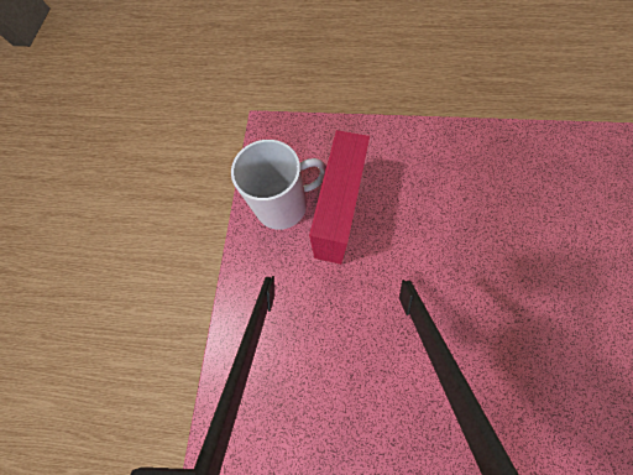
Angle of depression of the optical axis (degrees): 73
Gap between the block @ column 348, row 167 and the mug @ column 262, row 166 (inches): 0.2
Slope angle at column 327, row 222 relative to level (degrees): 0
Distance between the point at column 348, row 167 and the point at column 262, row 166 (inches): 5.3
